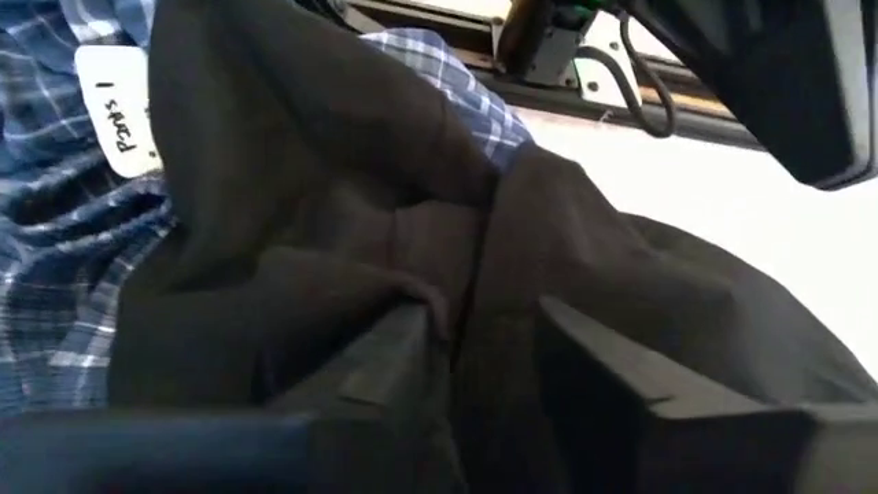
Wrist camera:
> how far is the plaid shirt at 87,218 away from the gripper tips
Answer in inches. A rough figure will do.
6 in
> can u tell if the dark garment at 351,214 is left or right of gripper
Left
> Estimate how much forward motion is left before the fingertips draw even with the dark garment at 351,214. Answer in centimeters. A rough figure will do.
5 cm
